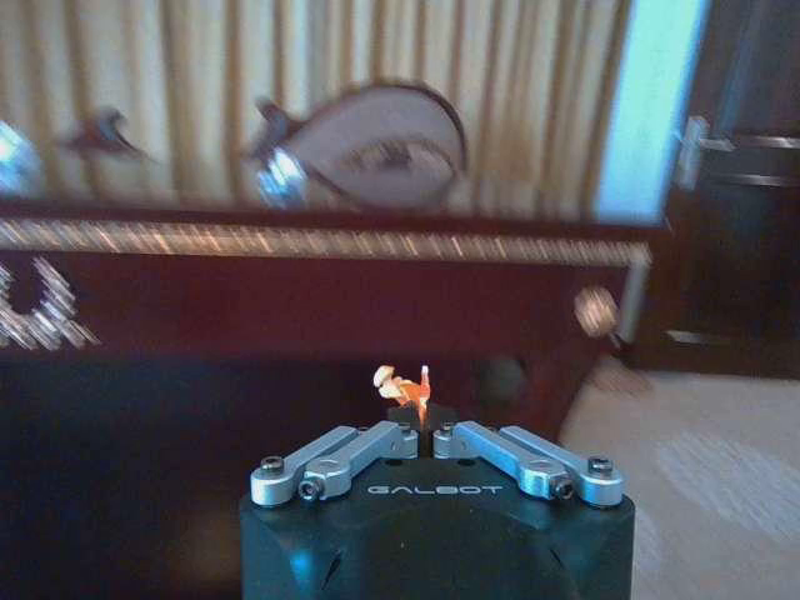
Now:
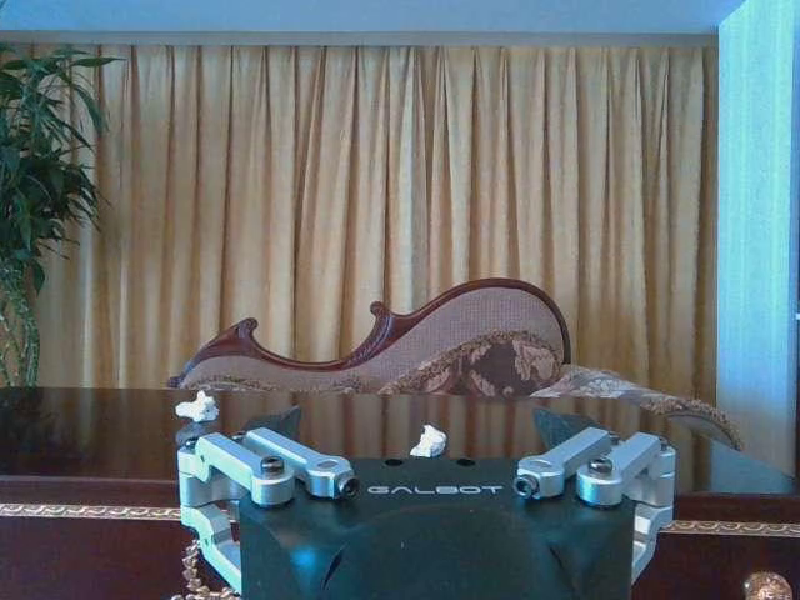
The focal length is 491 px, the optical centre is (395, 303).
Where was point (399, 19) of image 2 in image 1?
out of view
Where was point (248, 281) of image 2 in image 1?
[109, 68]
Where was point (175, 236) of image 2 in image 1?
out of view
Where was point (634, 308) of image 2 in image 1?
[534, 126]
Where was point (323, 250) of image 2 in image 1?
[201, 35]
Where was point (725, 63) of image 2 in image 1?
out of view
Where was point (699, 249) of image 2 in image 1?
[605, 69]
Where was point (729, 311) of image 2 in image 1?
[619, 132]
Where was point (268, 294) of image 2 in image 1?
[136, 86]
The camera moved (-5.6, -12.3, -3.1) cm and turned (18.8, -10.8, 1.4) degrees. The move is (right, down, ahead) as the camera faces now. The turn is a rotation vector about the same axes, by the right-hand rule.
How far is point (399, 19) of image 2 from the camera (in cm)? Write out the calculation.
Same point in image 1: out of view, so can't triangulate
Estimated depth ≈ 226.3 cm
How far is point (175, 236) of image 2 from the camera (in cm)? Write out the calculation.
Same point in image 1: out of view, so can't triangulate
Estimated depth ≈ 262.2 cm
